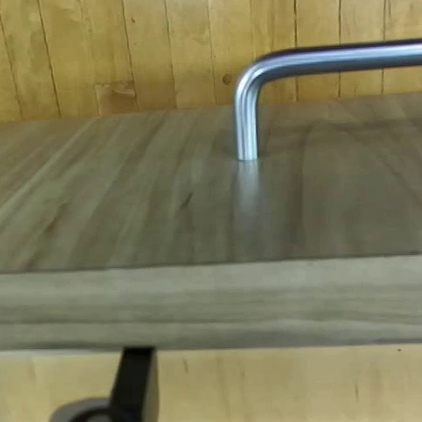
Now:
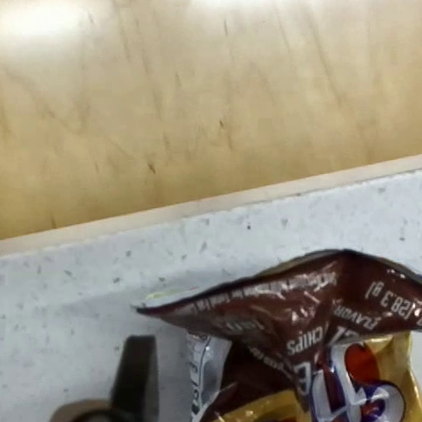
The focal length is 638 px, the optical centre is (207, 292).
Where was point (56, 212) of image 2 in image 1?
hidden
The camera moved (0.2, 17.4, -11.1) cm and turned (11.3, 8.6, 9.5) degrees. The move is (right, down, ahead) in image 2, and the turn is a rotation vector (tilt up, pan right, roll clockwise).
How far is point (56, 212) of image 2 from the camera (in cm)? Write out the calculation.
Match in image 1: hidden, so can't triangulate
Depth ≈ 38.1 cm
